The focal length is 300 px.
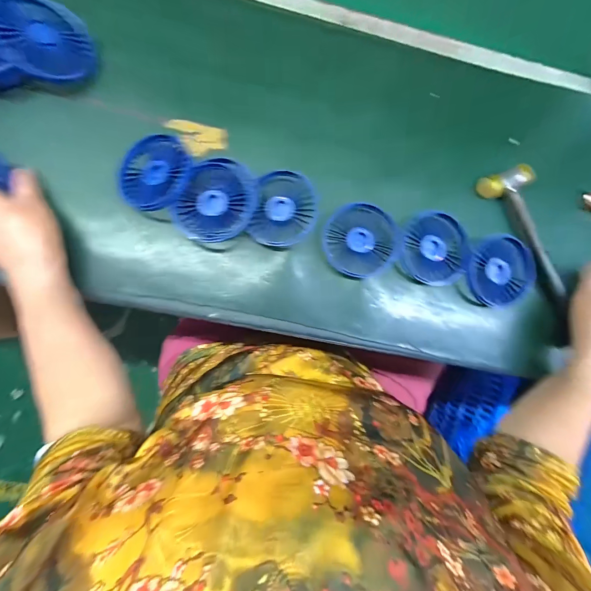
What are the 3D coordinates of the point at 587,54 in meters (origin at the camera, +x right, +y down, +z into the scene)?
(0.412, -0.340, 0.420)

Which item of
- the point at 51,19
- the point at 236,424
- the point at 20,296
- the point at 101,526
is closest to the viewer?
the point at 101,526

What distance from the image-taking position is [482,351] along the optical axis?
0.377 m

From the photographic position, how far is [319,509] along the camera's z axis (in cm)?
18.2

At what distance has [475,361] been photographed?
14.73 inches

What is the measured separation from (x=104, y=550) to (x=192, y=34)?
52.2 centimetres

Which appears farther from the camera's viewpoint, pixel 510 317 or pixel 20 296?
pixel 510 317

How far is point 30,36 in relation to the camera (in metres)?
0.312

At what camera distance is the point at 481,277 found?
0.366 metres

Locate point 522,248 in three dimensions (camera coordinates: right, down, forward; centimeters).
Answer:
(27.9, -5.7, 36.4)

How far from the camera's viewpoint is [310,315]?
355mm

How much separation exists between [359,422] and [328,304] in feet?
0.456

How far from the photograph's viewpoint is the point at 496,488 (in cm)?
33.3

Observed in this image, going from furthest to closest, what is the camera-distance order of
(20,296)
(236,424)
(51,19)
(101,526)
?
(51,19)
(20,296)
(236,424)
(101,526)

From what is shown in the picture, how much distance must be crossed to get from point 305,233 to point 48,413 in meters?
0.326

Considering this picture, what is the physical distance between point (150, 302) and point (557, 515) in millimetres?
474

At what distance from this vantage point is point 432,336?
0.356 metres

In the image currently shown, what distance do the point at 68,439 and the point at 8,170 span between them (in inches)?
10.97

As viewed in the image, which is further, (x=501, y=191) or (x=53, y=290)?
(x=501, y=191)

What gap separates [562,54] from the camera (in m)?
0.438

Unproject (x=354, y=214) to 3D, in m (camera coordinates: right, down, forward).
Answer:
(0.070, -0.097, 0.354)

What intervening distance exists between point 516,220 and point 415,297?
6.63 inches

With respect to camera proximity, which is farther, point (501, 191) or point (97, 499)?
point (501, 191)
